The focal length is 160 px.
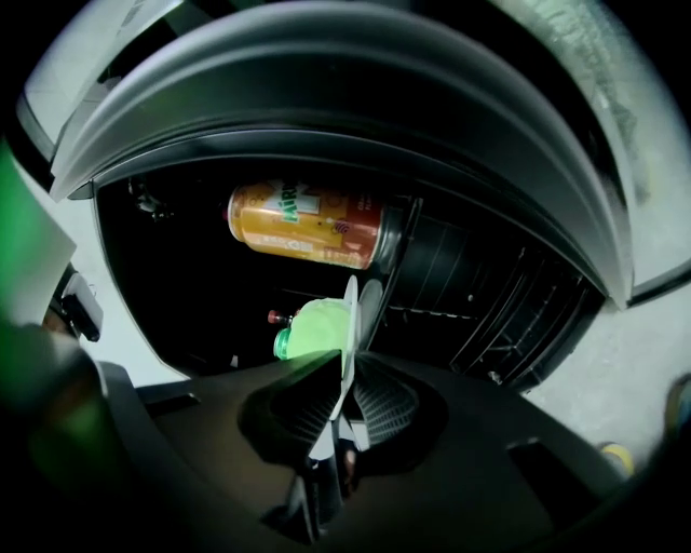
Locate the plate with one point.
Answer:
(354,323)

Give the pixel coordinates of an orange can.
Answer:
(307,227)

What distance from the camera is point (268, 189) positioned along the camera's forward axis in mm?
93

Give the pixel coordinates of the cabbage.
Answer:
(314, 325)

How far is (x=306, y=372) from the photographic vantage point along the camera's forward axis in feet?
0.239
